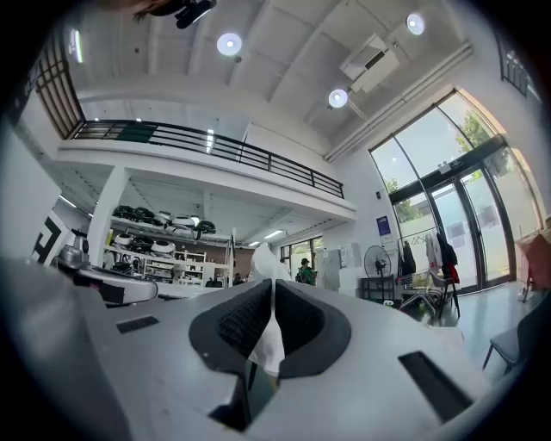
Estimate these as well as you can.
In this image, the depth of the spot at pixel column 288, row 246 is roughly 21.0 ft.
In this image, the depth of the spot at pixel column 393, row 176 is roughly 8.8 ft.
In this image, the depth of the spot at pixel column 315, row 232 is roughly 15.7 ft.
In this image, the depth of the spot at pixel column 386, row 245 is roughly 8.5 ft.
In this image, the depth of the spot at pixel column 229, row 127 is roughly 11.9 ft.
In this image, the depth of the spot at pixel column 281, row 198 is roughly 7.9 ft.
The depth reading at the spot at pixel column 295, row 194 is 8.5 ft.
